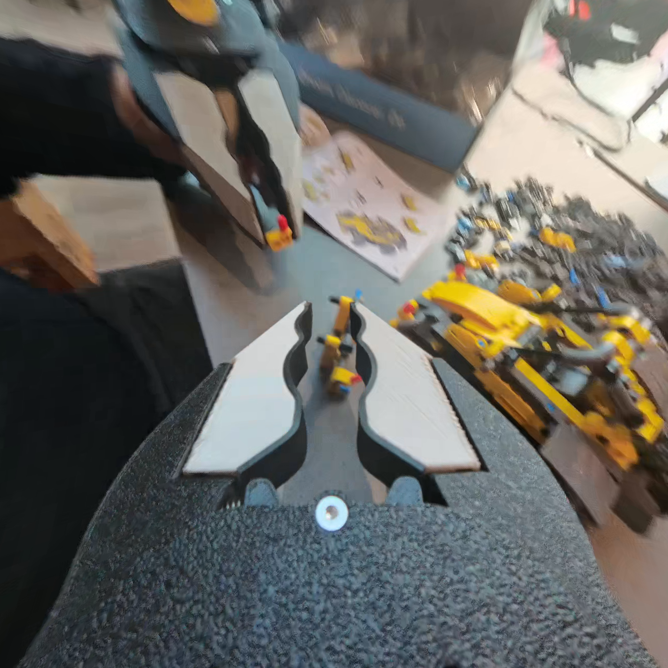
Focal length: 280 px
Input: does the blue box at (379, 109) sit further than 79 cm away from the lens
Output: No.
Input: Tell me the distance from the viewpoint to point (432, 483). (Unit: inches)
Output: About 2.4 in.
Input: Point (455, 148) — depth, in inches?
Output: About 12.7 in.
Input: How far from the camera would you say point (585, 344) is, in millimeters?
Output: About 176 mm.
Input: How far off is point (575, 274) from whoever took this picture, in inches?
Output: About 11.1 in.
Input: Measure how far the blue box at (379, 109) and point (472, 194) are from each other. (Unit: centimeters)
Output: About 15.0 cm.
